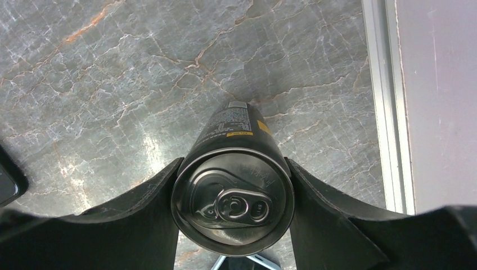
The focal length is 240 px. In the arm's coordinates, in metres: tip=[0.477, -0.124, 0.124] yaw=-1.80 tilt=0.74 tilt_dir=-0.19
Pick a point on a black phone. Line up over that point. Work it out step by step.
Black phone: pixel (14, 182)
Going straight down, the gripper lands at: (234, 164)
Gap right in the picture ≈ -0.247 m
Gap up in the picture ≈ -0.048 m
Picture right, in the arm's axes = (cos(yaw), sin(yaw)) = (cos(-1.80), sin(-1.80)) = (-0.227, -0.974)
Picture up, in the arm's axes = (-sin(yaw), cos(yaw)) = (0.974, -0.227)
Move = gap right × picture right + gap up × picture up = -0.247 × (-0.227, -0.974) + (-0.048) × (0.974, -0.227) = (0.009, 0.251) m
Goal = tip + move = (0.477, -0.124) + (0.009, 0.251) = (0.486, 0.127) m
Length of the move = √(0.009² + 0.251²) = 0.251 m
Lined up to begin with (within 0.02 m)? 0.251 ≥ 0.02, so no
